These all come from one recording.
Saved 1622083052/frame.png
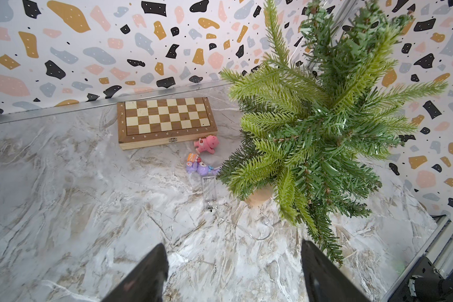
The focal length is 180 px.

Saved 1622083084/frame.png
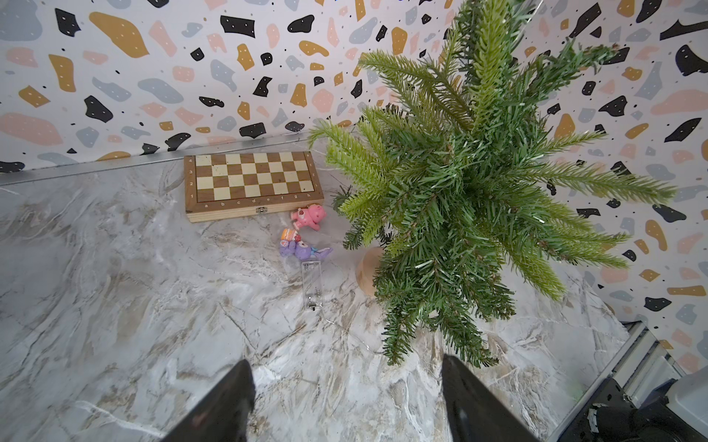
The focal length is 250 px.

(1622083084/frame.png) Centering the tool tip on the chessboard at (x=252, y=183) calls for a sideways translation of 18.3 centimeters to the left.
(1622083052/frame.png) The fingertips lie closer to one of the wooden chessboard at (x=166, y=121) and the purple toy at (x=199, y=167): the purple toy.
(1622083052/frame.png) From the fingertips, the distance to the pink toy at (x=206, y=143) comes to 38.6 centimeters.
